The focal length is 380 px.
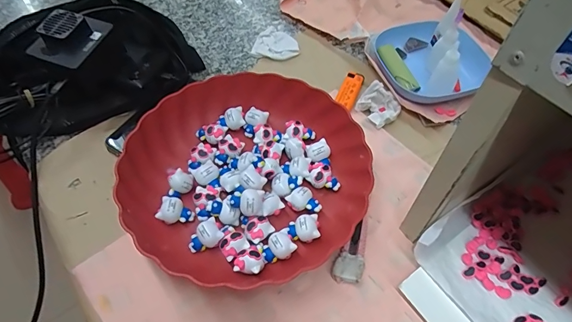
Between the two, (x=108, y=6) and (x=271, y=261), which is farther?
(x=108, y=6)

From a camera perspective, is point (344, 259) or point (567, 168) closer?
point (344, 259)

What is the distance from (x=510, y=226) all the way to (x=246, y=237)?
0.253 m

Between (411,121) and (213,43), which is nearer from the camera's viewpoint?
(411,121)

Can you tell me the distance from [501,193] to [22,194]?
1.373 metres

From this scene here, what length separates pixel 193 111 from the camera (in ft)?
1.445

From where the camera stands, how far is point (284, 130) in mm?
448

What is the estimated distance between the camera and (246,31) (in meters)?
0.585

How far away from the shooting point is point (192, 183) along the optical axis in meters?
0.404

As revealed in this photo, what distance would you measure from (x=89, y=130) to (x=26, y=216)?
106.7cm

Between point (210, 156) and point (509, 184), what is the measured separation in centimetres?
31.7

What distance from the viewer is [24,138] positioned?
455 mm

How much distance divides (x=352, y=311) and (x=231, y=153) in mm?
203

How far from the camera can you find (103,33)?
0.457 meters

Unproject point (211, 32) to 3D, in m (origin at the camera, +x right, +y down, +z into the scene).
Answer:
(-0.114, -0.195, 0.581)

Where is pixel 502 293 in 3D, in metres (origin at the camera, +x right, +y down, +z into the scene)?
(0.190, 0.116, 0.335)

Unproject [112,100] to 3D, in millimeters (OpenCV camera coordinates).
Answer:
(-209, -73, 461)

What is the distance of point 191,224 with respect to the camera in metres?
0.388

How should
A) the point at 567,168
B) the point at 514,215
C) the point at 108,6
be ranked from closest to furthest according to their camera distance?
the point at 514,215
the point at 567,168
the point at 108,6

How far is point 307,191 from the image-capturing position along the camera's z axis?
1.281ft

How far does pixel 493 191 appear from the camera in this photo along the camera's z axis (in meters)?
0.392

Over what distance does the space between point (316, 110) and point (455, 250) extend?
0.677ft

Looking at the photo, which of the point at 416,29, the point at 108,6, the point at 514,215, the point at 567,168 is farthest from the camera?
the point at 416,29
